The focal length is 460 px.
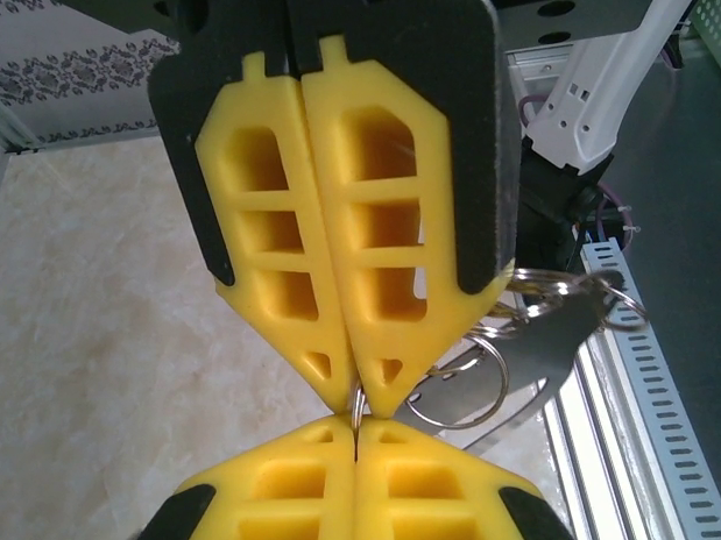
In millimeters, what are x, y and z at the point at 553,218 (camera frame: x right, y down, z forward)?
(184, -49, 437)

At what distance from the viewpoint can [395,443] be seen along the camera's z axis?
0.253ft

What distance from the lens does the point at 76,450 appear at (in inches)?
18.77

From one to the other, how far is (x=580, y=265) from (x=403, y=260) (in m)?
0.510

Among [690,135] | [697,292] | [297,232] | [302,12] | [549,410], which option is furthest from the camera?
[690,135]

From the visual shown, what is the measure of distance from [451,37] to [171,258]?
0.585m

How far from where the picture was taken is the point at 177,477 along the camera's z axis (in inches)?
17.88

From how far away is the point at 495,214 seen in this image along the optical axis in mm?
64

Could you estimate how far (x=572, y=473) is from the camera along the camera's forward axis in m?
0.421

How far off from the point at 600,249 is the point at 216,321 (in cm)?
45.3

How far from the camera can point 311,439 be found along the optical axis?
8.0 cm

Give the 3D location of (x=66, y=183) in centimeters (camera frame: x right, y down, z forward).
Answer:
(-43.6, -12.9, 66.7)

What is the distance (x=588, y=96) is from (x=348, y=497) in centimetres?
37.9

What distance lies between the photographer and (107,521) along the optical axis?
1.446ft

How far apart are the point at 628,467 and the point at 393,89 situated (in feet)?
1.571

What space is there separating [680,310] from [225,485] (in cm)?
55.1

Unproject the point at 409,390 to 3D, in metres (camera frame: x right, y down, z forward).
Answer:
(0.009, 0.022, 0.084)

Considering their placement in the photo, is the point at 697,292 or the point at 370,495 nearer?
the point at 370,495

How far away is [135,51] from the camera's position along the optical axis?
2.139ft

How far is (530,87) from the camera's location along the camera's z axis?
2.160 feet

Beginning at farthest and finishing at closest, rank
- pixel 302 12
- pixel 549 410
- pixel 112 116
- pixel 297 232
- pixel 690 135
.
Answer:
pixel 112 116, pixel 690 135, pixel 549 410, pixel 297 232, pixel 302 12

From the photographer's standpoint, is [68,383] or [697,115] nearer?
[68,383]

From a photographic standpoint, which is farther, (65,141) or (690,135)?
(65,141)
